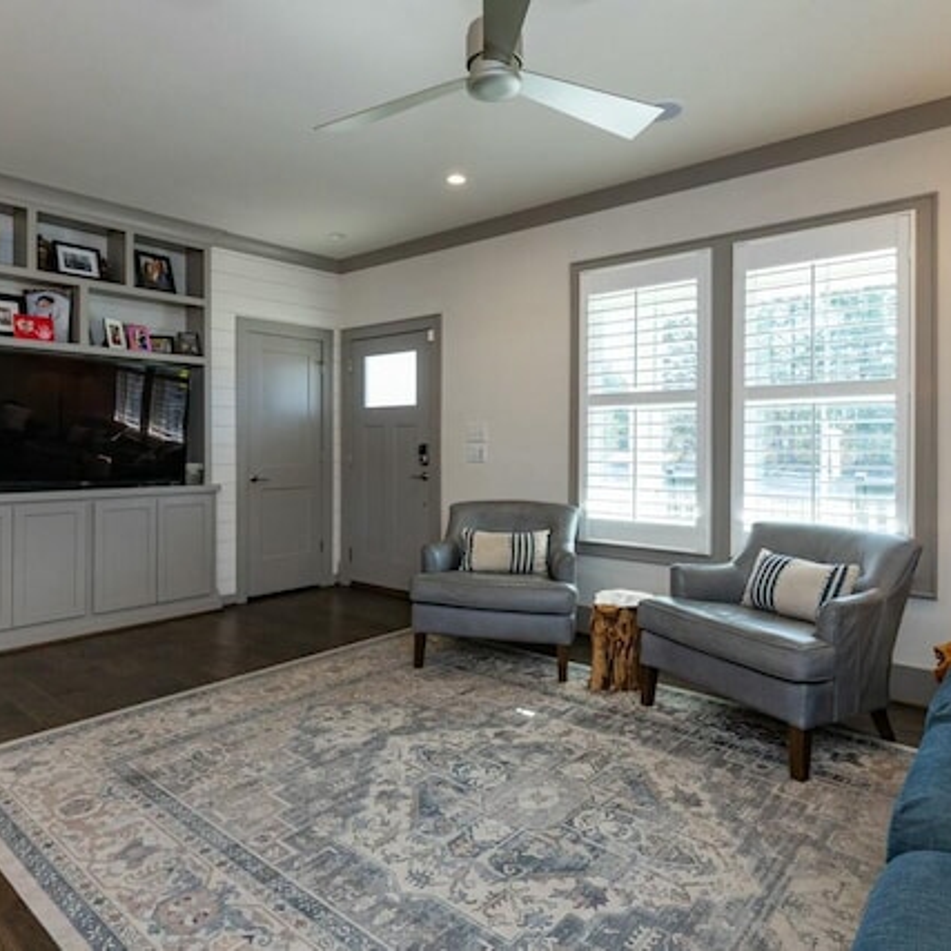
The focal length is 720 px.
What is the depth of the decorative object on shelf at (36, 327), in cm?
435.7
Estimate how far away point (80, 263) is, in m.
4.60
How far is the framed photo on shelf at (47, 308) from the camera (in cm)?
450.8
